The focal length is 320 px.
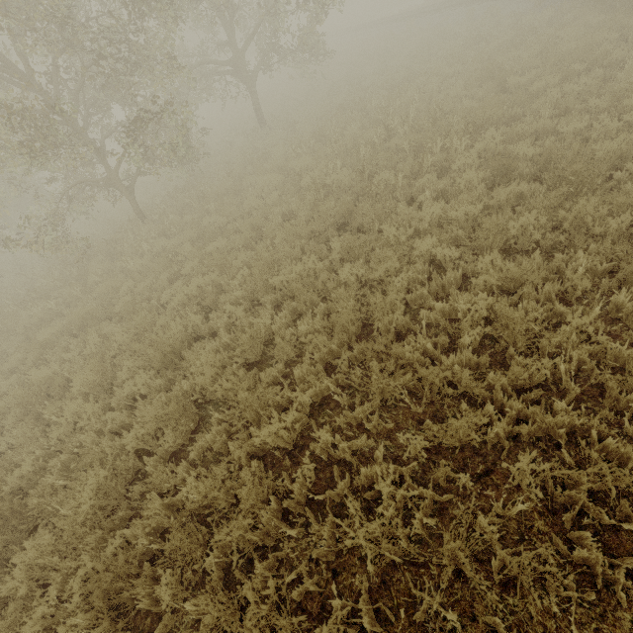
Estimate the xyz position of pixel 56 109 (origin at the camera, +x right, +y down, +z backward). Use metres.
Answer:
(-6.12, -4.89, -7.46)

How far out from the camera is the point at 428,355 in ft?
14.6

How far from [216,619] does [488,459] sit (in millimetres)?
3081

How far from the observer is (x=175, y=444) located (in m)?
4.61

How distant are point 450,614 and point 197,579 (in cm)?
256

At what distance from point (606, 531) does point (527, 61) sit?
41.0 ft

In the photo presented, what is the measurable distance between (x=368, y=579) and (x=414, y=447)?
133 cm

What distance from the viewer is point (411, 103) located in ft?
33.9

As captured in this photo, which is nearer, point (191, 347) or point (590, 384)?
point (590, 384)

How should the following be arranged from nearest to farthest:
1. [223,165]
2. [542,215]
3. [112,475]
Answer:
[112,475], [542,215], [223,165]

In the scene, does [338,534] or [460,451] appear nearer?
[338,534]

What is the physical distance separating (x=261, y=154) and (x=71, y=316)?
9936 millimetres

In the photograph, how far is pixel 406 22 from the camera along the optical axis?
22.1m

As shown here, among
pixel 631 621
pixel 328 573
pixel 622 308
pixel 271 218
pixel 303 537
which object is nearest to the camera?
pixel 631 621

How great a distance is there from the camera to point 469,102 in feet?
30.4

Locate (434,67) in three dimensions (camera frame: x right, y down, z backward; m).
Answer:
(4.54, -9.55, -12.15)

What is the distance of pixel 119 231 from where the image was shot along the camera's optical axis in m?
12.0

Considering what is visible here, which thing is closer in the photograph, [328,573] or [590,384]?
[328,573]

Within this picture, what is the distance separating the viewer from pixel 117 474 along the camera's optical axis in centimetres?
469

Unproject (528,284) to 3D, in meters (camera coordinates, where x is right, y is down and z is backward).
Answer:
(2.97, -0.45, -4.43)

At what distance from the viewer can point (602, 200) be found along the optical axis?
4.77m

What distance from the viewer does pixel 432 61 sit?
13.4m

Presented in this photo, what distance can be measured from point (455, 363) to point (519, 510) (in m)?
1.60
